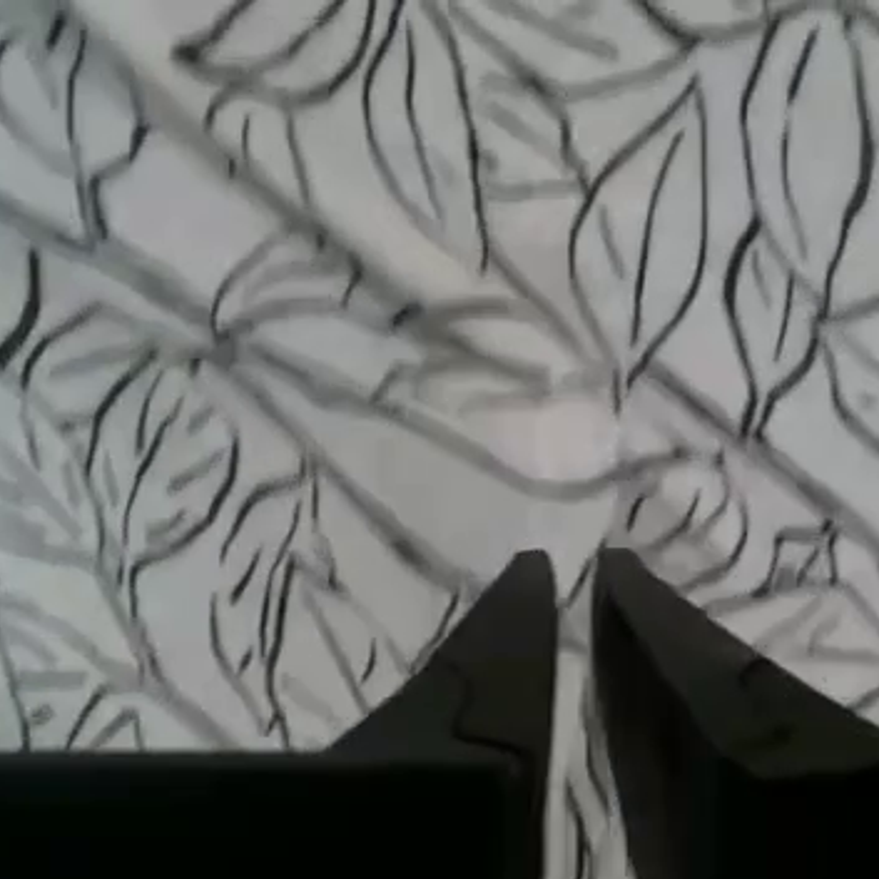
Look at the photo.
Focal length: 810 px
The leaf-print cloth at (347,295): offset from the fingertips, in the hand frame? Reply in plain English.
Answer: Head 37 mm left, 31 mm up and 51 mm forward.
